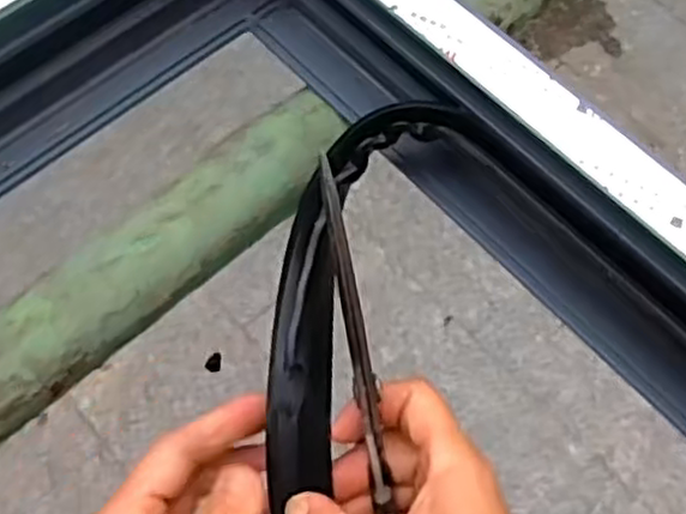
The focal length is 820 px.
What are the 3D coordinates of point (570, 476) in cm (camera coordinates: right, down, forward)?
(38.5, 36.2, 139.2)

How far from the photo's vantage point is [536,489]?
53.80 inches

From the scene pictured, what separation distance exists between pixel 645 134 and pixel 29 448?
1228 millimetres

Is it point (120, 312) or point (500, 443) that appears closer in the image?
point (120, 312)

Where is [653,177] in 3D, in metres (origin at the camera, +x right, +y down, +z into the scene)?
(0.121, -0.031, 0.309)

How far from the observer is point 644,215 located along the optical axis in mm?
304

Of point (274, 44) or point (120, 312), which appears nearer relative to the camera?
point (120, 312)

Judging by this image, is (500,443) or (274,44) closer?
(274,44)

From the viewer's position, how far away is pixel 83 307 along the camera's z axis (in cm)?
39.0

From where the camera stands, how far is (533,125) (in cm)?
32.2

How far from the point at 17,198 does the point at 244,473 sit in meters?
1.413

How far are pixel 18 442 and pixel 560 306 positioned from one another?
129.6 centimetres

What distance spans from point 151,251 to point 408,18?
0.530 ft

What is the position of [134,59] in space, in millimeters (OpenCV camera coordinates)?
(-107, -105, 431)

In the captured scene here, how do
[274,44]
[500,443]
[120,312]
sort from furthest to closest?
[500,443] → [274,44] → [120,312]

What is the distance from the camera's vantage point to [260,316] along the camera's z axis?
152.2 cm

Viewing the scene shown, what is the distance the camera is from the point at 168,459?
363mm

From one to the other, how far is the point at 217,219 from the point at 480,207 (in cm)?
12.7

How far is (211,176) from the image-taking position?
1.355ft

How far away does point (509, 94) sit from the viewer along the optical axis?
329 mm

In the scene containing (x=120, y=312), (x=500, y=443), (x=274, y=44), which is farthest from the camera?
(x=500, y=443)

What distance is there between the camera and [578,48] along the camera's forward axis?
1.689m

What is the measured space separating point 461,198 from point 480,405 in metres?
1.125
